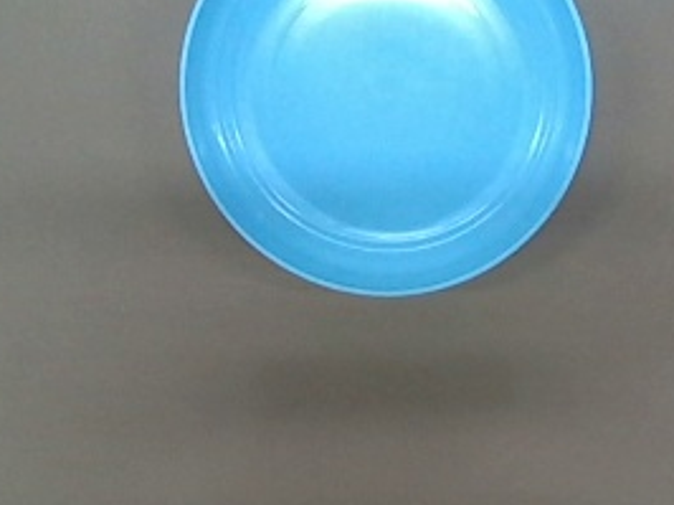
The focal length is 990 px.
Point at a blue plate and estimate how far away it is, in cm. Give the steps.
Position in the image: (386, 90)
Edges: (181, 87), (594, 87)
Apparent size = 594 - 181 = 413 px
True size ≈ 19.8 cm
Depth = focal length × true size / apparent size = 990 × 19.8 / 413 = 47.5 cm
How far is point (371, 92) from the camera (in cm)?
49.0
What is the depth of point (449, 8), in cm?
47.9
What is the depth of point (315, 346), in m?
0.532
